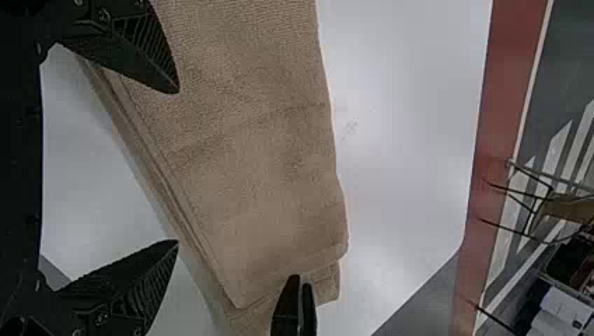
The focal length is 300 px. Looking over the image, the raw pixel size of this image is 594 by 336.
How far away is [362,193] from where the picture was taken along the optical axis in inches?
16.64

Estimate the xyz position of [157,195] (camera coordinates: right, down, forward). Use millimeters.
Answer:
(-117, 24, 254)

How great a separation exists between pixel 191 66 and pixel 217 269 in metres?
0.197

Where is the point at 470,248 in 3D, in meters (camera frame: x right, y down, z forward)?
(1.972, 0.935, 3.436)

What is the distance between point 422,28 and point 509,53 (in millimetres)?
2577

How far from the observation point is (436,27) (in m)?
0.381

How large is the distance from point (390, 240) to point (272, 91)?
0.365m

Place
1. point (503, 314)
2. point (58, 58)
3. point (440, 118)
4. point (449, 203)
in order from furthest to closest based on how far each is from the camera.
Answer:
1. point (503, 314)
2. point (449, 203)
3. point (440, 118)
4. point (58, 58)

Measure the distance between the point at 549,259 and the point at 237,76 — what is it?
913.5 centimetres

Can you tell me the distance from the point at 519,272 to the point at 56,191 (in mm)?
6935

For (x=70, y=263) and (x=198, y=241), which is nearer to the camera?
(x=70, y=263)

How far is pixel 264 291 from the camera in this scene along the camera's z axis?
357 mm

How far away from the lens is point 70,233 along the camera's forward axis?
0.743 ft

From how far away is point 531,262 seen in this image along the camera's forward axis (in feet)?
18.604

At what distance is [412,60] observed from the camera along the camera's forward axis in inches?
14.93

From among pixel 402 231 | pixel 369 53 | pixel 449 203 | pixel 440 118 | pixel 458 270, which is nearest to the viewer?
pixel 369 53

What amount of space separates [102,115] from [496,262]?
205.75 inches

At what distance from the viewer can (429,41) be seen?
38.3cm

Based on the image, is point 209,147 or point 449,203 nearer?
point 209,147

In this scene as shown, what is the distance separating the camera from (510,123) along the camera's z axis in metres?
2.815

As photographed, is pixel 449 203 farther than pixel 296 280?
Yes

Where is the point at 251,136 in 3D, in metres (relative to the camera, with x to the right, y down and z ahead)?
(-0.041, -0.027, 0.275)

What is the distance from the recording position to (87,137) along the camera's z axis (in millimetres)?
211
